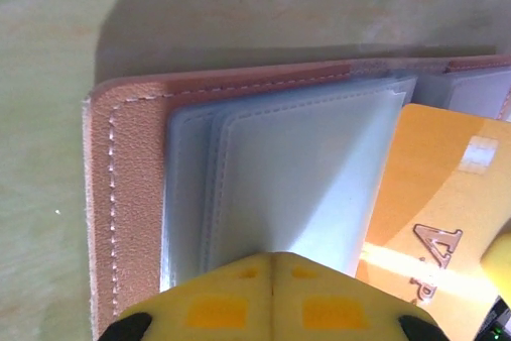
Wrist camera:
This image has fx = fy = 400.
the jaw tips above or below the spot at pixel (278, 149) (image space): Below.
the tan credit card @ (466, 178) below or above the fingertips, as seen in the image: Above.
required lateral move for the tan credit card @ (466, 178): Right.
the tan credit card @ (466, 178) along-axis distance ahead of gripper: 0.9 in.
